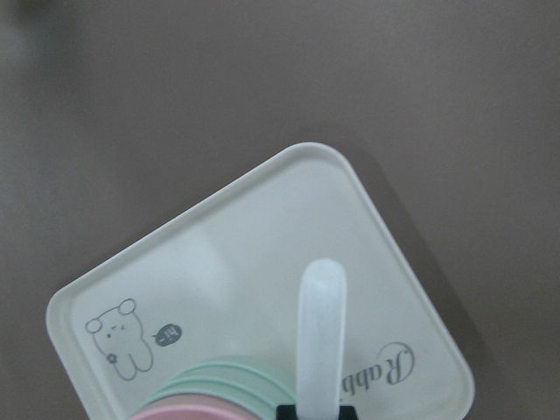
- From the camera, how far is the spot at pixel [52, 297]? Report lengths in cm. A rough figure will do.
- About 37 cm.
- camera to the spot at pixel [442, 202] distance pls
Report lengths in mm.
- About 272 mm.
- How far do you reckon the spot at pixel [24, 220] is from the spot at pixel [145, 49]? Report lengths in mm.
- About 199 mm.
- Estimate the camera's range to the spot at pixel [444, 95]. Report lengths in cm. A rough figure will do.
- About 27 cm.
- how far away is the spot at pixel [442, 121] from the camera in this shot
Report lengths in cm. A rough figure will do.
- About 27 cm.
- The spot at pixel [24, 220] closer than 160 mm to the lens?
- No.
